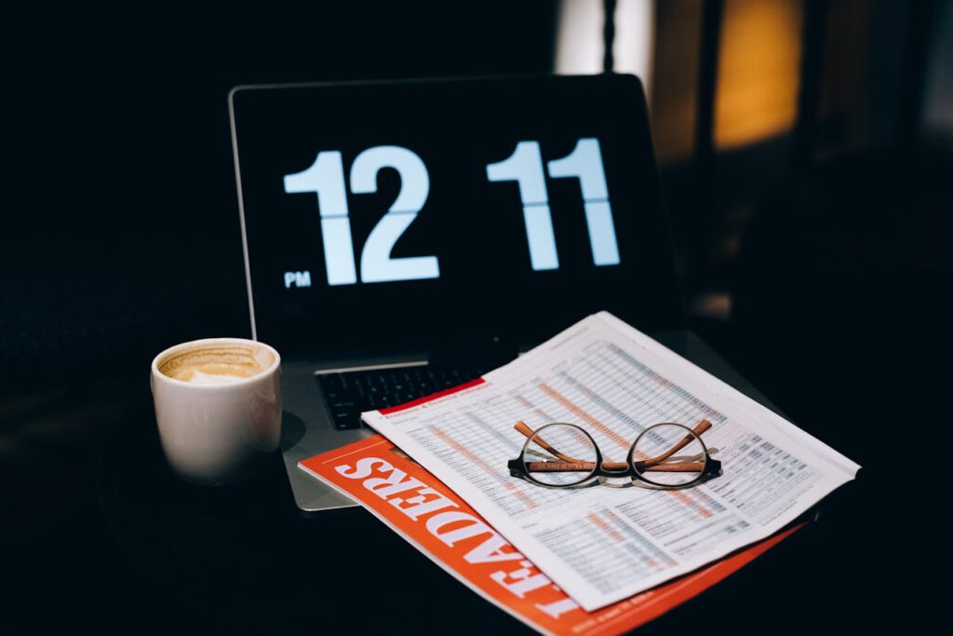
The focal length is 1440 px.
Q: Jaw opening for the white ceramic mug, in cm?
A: 7.8
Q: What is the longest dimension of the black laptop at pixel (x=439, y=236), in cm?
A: 33.7
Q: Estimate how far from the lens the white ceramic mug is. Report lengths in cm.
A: 88.7
